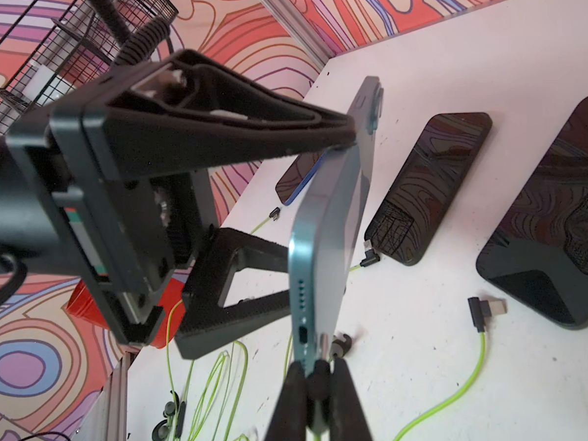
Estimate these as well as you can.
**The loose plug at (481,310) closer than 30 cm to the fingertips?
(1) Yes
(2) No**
1

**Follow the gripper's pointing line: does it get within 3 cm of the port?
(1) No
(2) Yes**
2

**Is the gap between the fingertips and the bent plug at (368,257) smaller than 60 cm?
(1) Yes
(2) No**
1

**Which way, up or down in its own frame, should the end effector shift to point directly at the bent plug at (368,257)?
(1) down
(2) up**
1

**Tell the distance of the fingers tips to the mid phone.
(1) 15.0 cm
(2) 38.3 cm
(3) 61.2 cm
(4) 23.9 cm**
4

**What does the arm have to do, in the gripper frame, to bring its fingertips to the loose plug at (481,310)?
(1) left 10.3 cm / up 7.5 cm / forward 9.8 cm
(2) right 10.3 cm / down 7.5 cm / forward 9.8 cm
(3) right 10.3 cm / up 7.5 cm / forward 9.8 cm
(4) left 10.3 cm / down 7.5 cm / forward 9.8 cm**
2

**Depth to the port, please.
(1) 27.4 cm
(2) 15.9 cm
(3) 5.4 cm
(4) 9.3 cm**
4

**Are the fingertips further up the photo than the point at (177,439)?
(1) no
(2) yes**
2

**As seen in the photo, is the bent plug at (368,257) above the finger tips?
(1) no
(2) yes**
2

